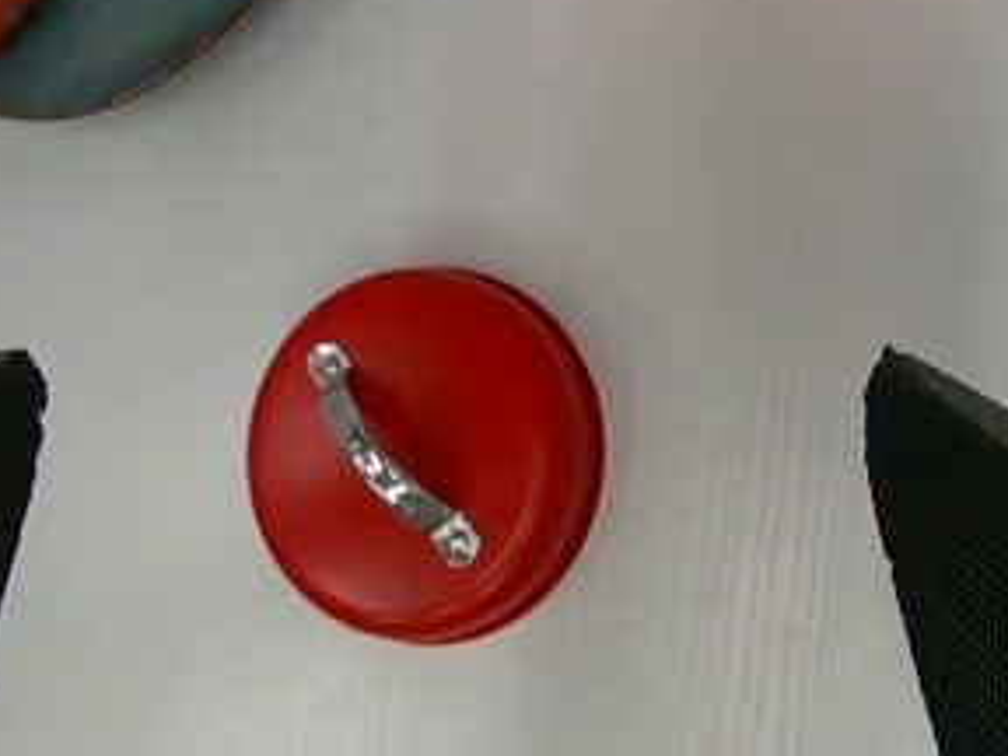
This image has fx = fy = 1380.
What gripper opening do I need for the lid seen at (414, 456)?
a. 21.3 centimetres
b. 5.3 centimetres
c. 10.7 centimetres

c

The lid seen at (414, 456) and the plate seen at (57, 50): which of them is farther from the lens?
a. the plate
b. the lid

a

Not the pixel distance, the real one: how far is the lid seen at (414, 456) from the plate seen at (57, 50)?
a. 12.8 centimetres
b. 20.7 centimetres

b

